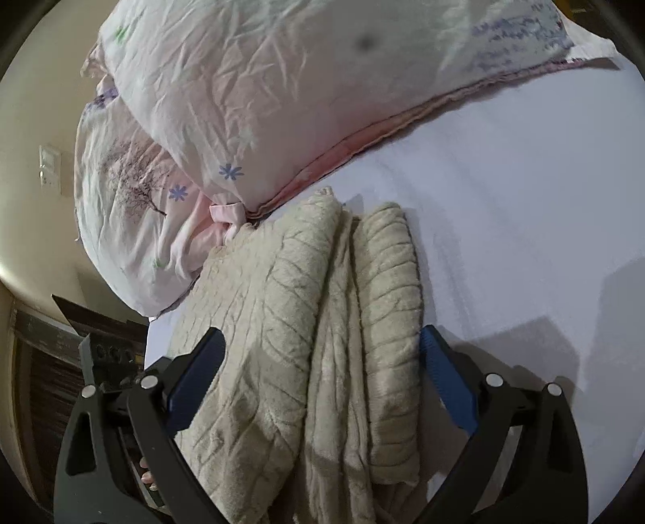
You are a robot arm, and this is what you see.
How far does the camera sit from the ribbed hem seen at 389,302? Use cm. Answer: Roughly 11.5 cm.
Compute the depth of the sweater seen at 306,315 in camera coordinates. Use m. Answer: Roughly 0.119 m.
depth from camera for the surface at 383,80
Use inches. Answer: Roughly 5.0 in.
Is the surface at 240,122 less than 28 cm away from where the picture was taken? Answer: Yes.
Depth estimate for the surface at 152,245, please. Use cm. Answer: Roughly 30.6 cm.
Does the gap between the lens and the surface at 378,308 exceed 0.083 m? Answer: Yes.
